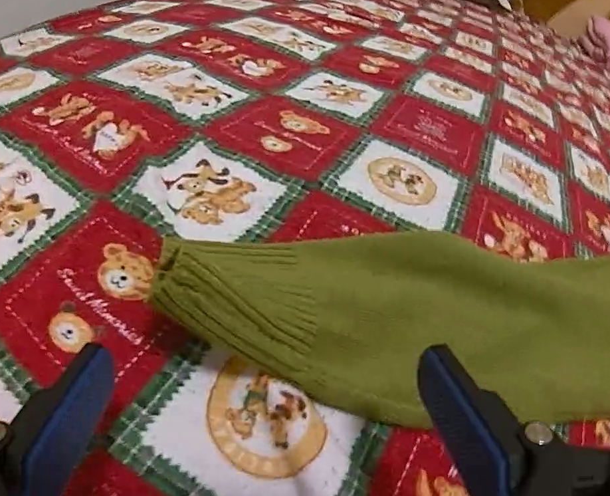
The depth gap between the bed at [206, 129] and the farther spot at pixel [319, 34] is 20.3 cm.
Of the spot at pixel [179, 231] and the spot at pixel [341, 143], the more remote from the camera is the spot at pixel [341, 143].
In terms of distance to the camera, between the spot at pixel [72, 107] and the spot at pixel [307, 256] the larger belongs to the spot at pixel [72, 107].
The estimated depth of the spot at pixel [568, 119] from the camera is 46.7 cm.
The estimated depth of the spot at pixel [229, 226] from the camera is 21.5 cm.
